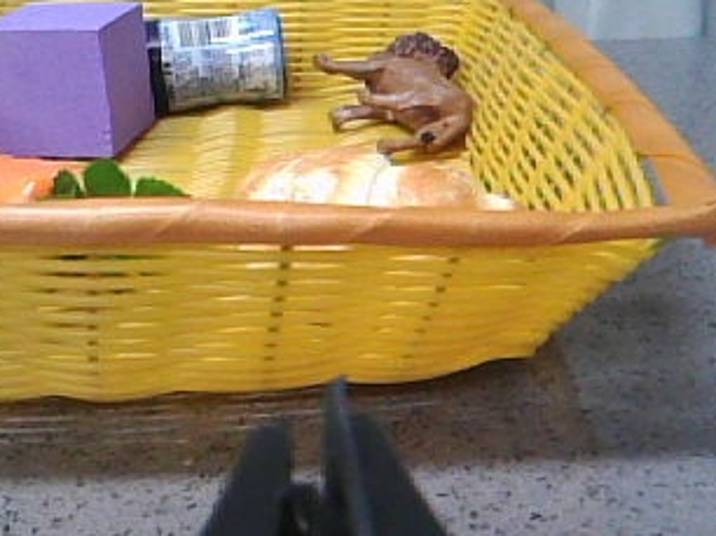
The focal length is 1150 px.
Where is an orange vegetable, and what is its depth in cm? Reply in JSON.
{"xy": [24, 179], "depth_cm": 37.6}
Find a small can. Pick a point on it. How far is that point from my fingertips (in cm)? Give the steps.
Where the fingertips would meet: pixel (324, 511), depth: about 11.7 cm
Small can: pixel (221, 55), depth: about 57.6 cm
Forward = object depth - fingertip depth = 57.6 - 11.7 = 45.9 cm
Right of the fingertips: about -4.0 cm
Down from the fingertips: about -10.2 cm
Straight-line distance = sqrt(forward^2 + right^2 + down^2) = sqrt(45.9^2 + (-4.0)^2 + (-10.2)^2) = 47.2 cm
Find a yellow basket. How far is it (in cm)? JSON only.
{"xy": [139, 293], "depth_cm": 27.9}
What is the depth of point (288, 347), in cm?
29.8
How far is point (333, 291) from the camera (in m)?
0.282
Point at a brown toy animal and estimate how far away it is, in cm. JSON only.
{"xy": [405, 92], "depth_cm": 52.9}
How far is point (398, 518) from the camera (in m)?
0.091
